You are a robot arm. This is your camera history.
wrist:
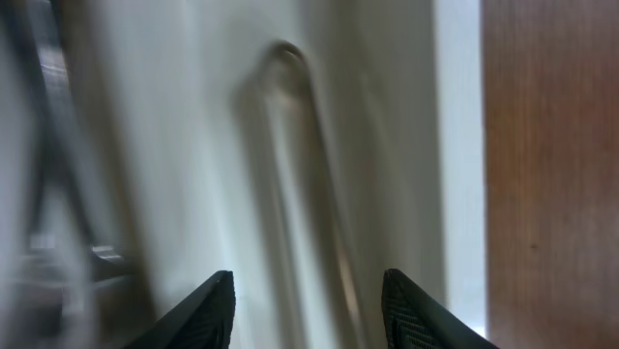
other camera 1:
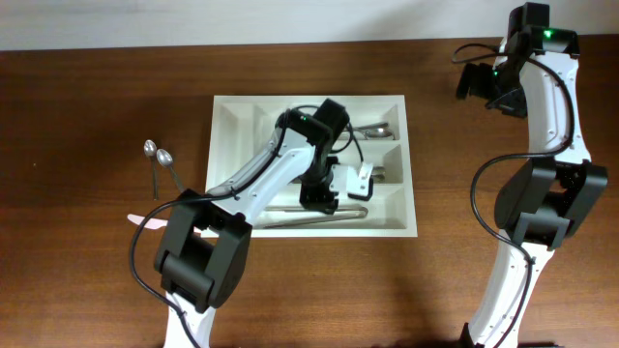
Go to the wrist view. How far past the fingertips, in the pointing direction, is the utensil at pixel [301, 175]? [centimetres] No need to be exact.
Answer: 7
